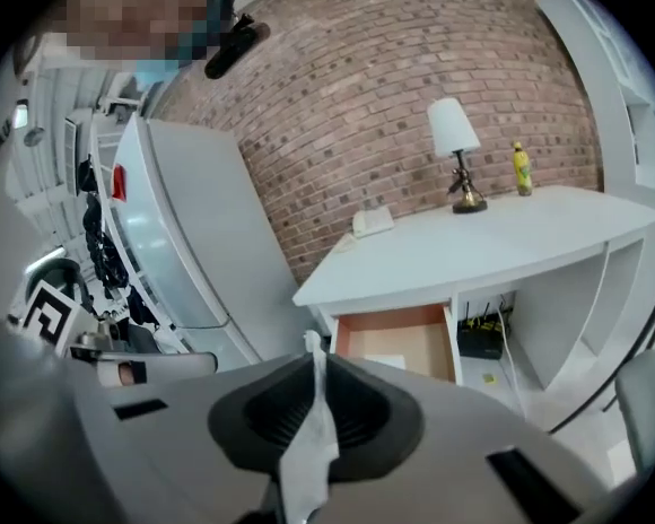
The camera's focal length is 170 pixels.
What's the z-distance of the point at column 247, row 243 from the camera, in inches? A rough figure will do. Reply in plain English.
Measured from the camera, the point at column 247, row 243 is 29 inches away.

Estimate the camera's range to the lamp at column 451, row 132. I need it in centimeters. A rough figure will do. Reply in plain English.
Seen from the camera, the lamp at column 451, row 132 lies at a depth of 39 centimeters.

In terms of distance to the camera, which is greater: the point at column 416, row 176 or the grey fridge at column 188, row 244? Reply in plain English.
Between the point at column 416, row 176 and the grey fridge at column 188, row 244, the more distant from the lens is the point at column 416, row 176.

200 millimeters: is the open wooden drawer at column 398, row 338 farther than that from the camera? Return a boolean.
true

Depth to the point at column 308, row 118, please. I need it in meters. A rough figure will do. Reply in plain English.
From where the picture was taken, the point at column 308, row 118 is about 0.70 meters away.

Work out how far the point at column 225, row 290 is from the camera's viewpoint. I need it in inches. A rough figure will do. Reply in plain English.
The camera is separated from the point at column 225, row 290 by 23 inches.

